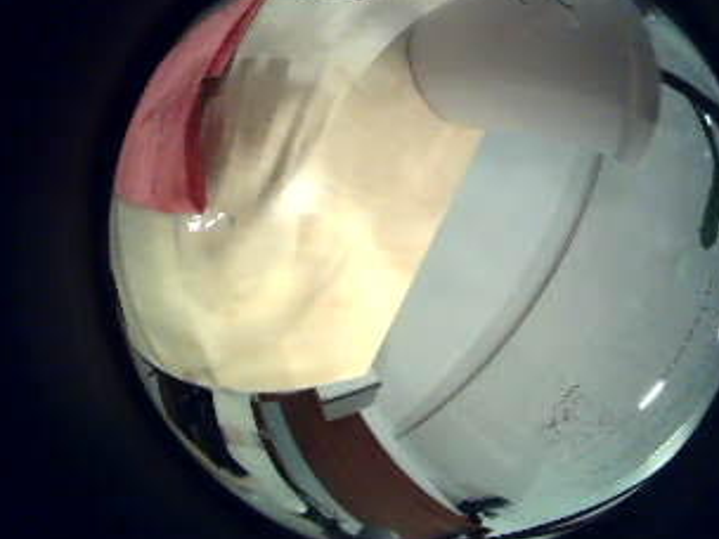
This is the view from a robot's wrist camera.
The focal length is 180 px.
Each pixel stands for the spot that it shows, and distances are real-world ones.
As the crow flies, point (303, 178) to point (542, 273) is 26 inches.
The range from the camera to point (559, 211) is 11 inches.
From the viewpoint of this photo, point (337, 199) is 7 inches away.
